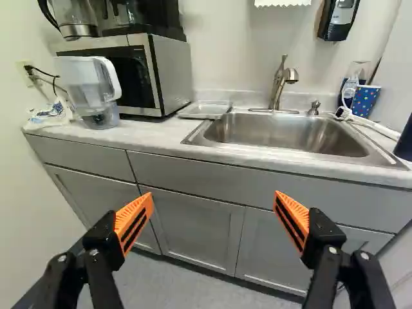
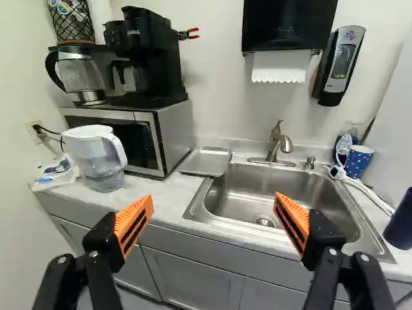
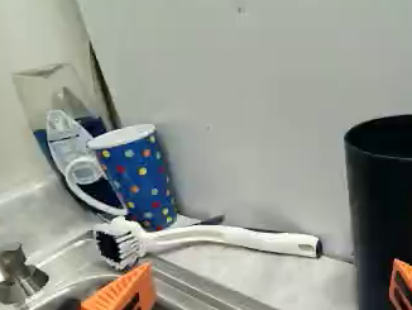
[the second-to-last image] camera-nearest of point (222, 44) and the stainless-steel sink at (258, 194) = point (222, 44)
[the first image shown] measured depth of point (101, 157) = 23.7 in
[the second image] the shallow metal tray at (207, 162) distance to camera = 33.7 in
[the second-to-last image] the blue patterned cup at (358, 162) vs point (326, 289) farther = the blue patterned cup at (358, 162)
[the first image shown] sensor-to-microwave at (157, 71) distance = 23.0 in
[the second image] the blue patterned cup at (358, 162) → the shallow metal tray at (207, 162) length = 27.6 in
